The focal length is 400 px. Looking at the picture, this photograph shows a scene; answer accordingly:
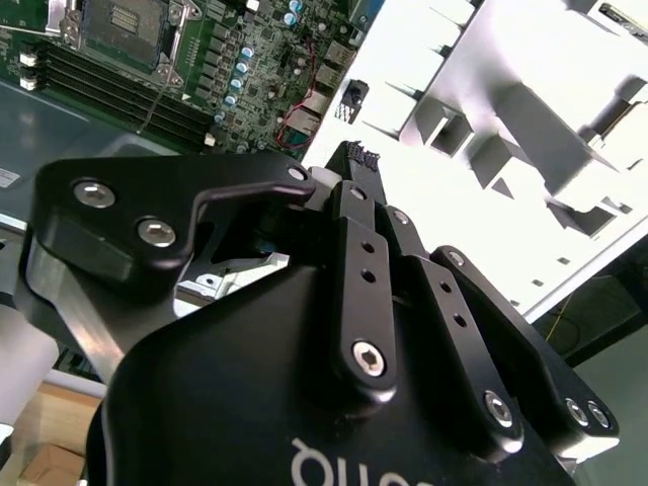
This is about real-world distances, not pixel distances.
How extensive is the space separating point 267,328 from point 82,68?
0.35m

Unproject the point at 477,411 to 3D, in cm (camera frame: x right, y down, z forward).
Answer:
(2.8, 3.0, 7.1)

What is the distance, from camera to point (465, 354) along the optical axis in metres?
0.08

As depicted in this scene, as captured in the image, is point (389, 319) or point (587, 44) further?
point (587, 44)

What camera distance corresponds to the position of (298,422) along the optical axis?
62mm

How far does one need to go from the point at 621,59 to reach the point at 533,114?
9.4 cm

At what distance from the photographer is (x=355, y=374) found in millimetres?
65

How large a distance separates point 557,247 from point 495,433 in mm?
438

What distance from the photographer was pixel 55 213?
0.07m

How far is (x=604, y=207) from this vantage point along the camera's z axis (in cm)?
35.2

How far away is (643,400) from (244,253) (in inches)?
79.69

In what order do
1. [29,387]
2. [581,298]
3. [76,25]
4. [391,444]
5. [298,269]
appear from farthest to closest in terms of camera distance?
[581,298], [29,387], [76,25], [298,269], [391,444]

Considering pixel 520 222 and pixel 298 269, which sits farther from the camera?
pixel 520 222

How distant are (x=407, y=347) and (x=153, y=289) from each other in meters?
0.05

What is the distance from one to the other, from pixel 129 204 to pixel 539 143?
0.912 feet

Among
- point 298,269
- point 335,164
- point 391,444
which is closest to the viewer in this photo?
point 391,444

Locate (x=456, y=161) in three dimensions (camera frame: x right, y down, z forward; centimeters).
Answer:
(12.6, -7.5, 37.7)

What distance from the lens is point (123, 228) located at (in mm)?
71

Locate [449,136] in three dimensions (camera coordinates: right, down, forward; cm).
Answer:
(10.8, -8.9, 34.0)

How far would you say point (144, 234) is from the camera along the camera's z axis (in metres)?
0.07

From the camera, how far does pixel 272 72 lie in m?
0.32

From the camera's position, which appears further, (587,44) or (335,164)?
(587,44)

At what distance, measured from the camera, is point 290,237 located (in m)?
0.12
